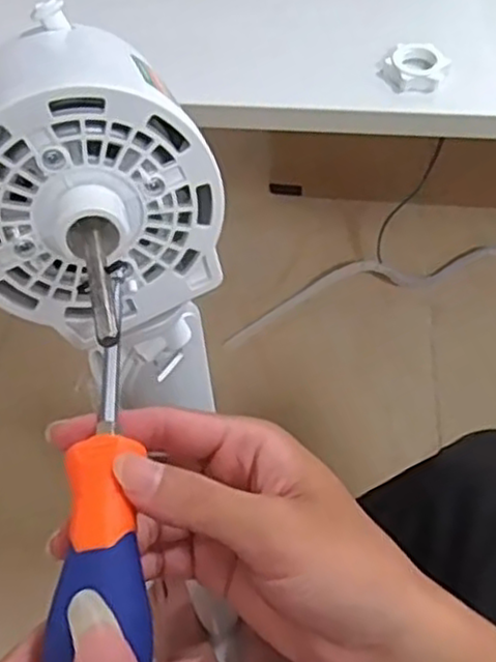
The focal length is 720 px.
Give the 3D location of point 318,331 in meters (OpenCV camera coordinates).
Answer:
(0.131, -0.002, 1.330)

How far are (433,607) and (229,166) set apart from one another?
1.406m

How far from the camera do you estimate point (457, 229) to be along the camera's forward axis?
1586 millimetres

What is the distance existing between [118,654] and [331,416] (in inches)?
40.83

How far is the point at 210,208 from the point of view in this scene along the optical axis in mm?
323

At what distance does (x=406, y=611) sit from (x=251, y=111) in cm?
44.5

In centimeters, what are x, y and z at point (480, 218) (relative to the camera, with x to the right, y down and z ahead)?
(53.5, -25.9, 161.0)

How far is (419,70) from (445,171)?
111.6 centimetres

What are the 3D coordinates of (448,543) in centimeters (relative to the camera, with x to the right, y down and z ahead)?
(16.4, 17.2, 59.9)

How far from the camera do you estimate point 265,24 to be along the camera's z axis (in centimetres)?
72.1

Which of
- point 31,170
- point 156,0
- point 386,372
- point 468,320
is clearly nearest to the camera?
point 31,170

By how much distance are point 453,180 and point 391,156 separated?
227 mm

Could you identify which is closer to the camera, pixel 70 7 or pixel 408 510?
pixel 408 510

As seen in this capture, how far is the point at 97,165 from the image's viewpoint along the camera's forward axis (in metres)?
0.297

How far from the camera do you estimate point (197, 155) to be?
0.306 meters

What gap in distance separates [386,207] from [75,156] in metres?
1.331

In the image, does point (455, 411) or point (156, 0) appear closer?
point (156, 0)

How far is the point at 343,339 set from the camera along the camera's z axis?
50.90 inches

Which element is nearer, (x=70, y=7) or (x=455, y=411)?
(x=70, y=7)

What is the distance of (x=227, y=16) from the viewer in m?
0.735

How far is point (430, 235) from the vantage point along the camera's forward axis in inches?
61.38

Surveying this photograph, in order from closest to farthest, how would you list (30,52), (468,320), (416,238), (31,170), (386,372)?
(31,170) < (30,52) < (386,372) < (468,320) < (416,238)

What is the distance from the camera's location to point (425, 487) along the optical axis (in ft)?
2.130
